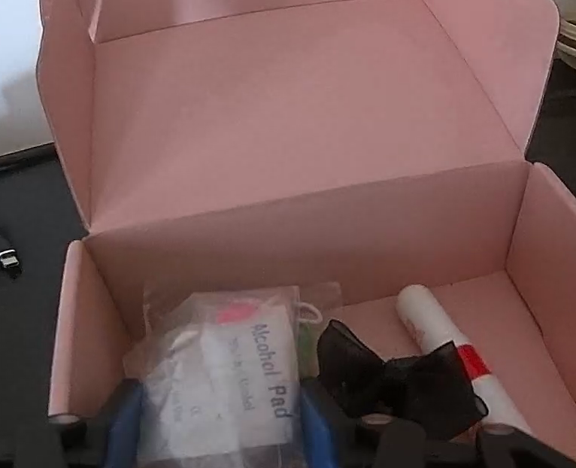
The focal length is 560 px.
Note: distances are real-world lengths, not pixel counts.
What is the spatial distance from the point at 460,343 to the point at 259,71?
13.2 centimetres

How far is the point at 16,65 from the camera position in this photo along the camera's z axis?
1.118ft

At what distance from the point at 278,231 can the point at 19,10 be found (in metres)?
0.26

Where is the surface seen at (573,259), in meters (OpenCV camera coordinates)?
(0.102, 0.008, 0.182)

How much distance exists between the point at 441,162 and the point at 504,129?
0.04 meters

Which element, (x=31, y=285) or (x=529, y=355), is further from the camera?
(x=31, y=285)

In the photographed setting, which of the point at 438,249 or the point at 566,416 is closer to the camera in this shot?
the point at 566,416

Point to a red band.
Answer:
(473, 362)

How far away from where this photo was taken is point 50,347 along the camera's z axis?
0.736 ft

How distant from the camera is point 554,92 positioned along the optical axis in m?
0.35

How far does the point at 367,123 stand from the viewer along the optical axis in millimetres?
206

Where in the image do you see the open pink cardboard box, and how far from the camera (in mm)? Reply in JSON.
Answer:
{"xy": [293, 132], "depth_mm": 204}

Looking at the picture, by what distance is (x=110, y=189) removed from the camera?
19.3 cm

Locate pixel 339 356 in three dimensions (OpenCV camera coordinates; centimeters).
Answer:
(1.6, 3.8, 17.1)

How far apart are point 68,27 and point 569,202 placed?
0.666ft

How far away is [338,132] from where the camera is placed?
0.20 metres

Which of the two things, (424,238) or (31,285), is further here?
(31,285)

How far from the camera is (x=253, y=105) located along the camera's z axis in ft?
0.70

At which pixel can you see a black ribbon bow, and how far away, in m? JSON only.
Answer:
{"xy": [398, 380], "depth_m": 0.166}

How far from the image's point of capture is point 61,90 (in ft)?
0.59
